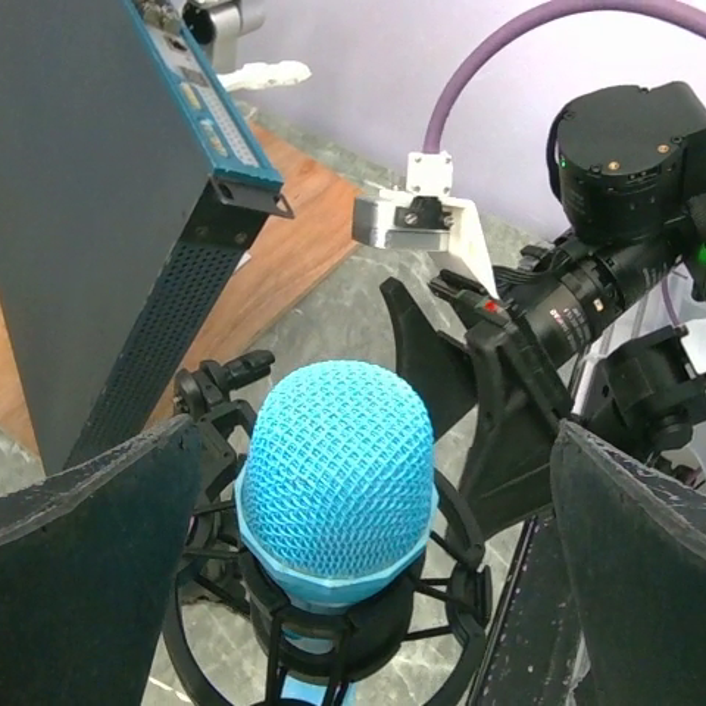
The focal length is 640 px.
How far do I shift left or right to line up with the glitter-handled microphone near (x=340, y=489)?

0.6 centimeters to the left

